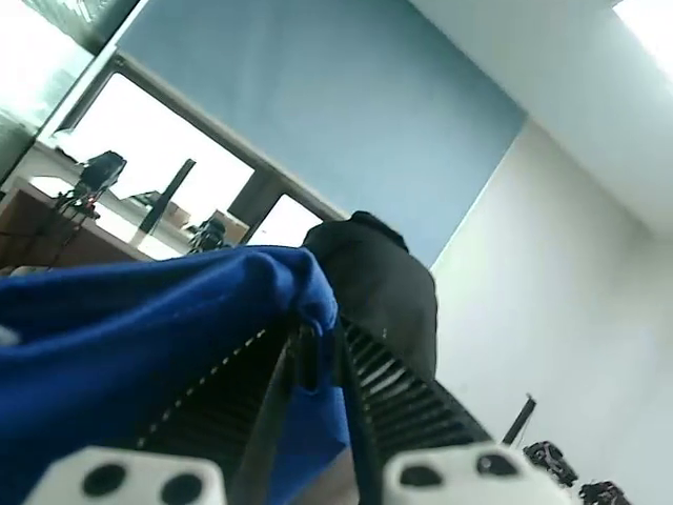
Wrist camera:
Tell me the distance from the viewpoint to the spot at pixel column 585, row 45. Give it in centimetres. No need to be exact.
around 215 centimetres
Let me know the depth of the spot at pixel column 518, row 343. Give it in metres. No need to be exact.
around 2.93 metres
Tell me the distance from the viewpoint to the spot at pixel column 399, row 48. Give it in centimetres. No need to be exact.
around 247 centimetres
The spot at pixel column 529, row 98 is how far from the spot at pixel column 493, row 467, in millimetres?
around 2870 millimetres
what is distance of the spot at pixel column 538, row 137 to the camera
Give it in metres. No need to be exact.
around 2.79 metres
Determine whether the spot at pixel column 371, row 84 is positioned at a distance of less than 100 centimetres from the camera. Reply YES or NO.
NO
